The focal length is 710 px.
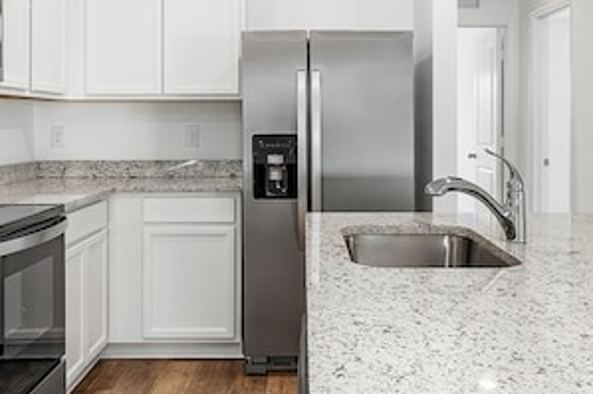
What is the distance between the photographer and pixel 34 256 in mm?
2537

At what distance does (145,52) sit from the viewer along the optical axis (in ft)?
12.6

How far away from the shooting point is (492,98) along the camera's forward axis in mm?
5973

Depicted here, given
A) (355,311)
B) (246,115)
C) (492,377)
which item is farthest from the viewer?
(246,115)

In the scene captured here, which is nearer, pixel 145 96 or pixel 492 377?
pixel 492 377

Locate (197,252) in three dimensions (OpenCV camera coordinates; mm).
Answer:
(-508, 276, 3731)

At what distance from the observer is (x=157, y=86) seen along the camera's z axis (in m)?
3.88

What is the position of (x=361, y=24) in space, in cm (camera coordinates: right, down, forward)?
(39, -104, 418)

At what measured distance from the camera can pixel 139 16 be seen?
3826mm

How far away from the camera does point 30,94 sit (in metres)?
3.35

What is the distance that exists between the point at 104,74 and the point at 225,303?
140 cm

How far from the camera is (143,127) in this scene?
4222 mm

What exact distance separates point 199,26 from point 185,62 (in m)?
0.21

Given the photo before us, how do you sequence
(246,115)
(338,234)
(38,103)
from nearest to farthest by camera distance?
1. (338,234)
2. (246,115)
3. (38,103)

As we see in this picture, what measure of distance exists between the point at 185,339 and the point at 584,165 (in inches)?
102

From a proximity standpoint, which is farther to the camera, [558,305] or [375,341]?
[558,305]

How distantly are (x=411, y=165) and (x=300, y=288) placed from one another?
32.6 inches

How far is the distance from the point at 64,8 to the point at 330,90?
4.96 feet

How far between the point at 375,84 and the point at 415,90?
0.55 m

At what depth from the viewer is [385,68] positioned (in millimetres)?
3476

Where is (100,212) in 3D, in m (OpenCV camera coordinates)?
(-0.95, 0.07, 3.51)

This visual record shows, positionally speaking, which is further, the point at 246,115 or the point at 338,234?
the point at 246,115

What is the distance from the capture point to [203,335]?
3.78 m
